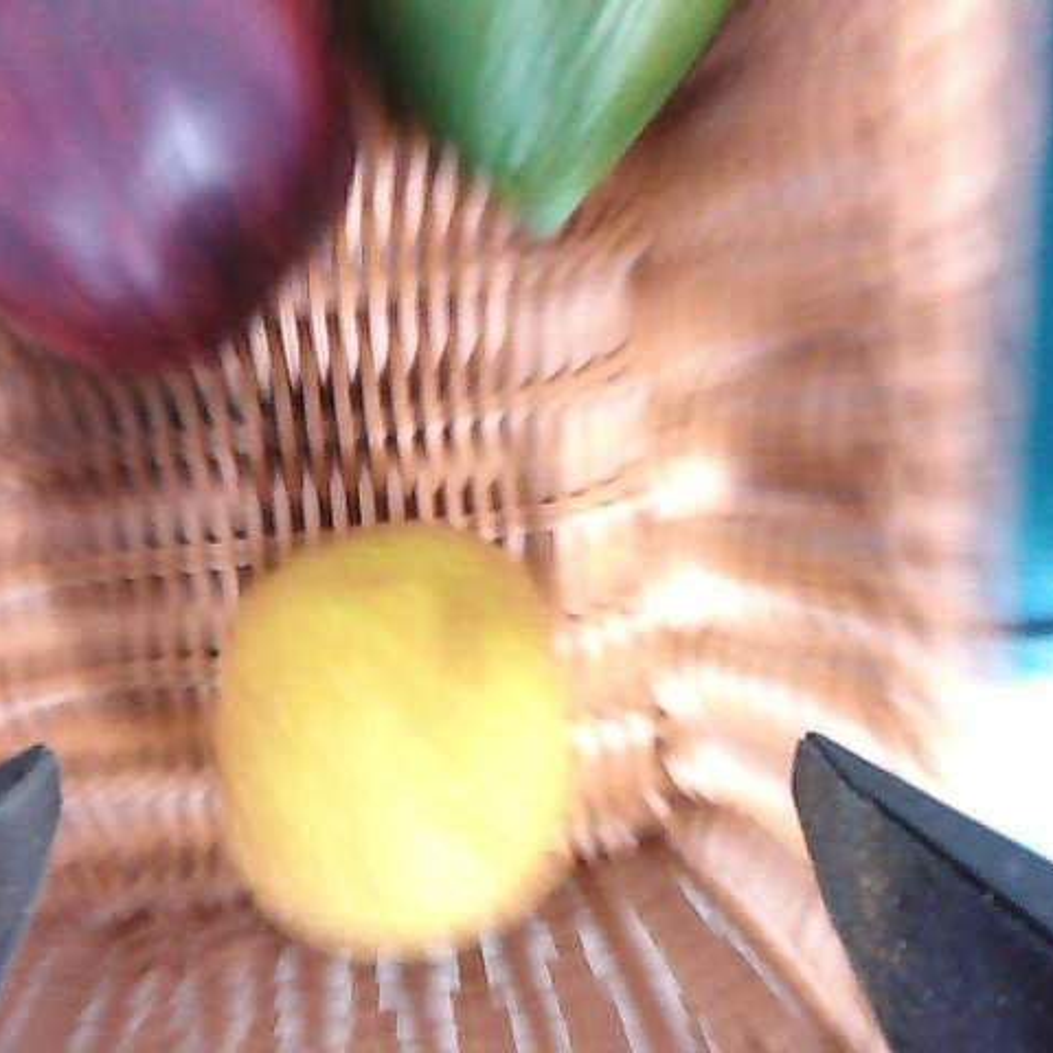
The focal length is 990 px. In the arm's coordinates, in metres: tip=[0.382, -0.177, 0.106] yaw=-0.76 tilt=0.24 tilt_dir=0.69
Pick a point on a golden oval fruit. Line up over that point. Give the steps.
Golden oval fruit: pixel (395, 736)
Where the gripper would land: (435, 723)
Offset right in the image ≈ -0.006 m
Offset up in the image ≈ -0.001 m
Image right, in the arm's axes = (cos(yaw), sin(yaw)) = (cos(-0.76), sin(-0.76)) = (0.725, -0.689)
Image up, in the arm's axes = (-sin(yaw), cos(yaw)) = (0.689, 0.725)
Move = offset right * image right + offset up * image up = -0.006 * (0.725, -0.689) + (-0.001) * (0.689, 0.725) = (-0.005, 0.003) m
Goal = tip + move = (0.382, -0.177) + (-0.005, 0.003) = (0.377, -0.174) m
Distance to move = sqrt((-0.005)^2 + 0.003^2) = 0.006 m
Lined up already (within 0.02 m)? 0.006 < 0.02, so yes
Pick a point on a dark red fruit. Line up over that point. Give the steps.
Dark red fruit: pixel (119, 165)
Where the gripper would land: (435, 723)
Offset right in the image ≈ -0.036 m
Offset up in the image ≈ 0.072 m
Image right, in the arm's axes = (cos(yaw), sin(yaw)) = (cos(-0.76), sin(-0.76)) = (0.725, -0.689)
Image up, in the arm's axes = (-sin(yaw), cos(yaw)) = (0.689, 0.725)
Move = offset right * image right + offset up * image up = -0.036 * (0.725, -0.689) + 0.072 * (0.689, 0.725) = (0.024, 0.077) m
Goal = tip + move = (0.382, -0.177) + (0.024, 0.077) = (0.406, -0.100) m
Distance to move = sqrt(0.024^2 + 0.077^2) = 0.081 m
Lined up already (within 0.02 m)? 0.081 >= 0.02, so no
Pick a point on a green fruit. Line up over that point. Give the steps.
Green fruit: pixel (536, 75)
Where the gripper would land: (435, 723)
Offset right in the image ≈ 0.013 m
Offset up in the image ≈ 0.085 m
Image right, in the arm's axes = (cos(yaw), sin(yaw)) = (cos(-0.76), sin(-0.76)) = (0.725, -0.689)
Image up, in the arm's axes = (-sin(yaw), cos(yaw)) = (0.689, 0.725)
Move = offset right * image right + offset up * image up = 0.013 * (0.725, -0.689) + 0.085 * (0.689, 0.725) = (0.068, 0.053) m
Goal = tip + move = (0.382, -0.177) + (0.068, 0.053) = (0.450, -0.124) m
Distance to move = sqrt(0.068^2 + 0.053^2) = 0.086 m
Lined up already (within 0.02 m)? 0.086 >= 0.02, so no
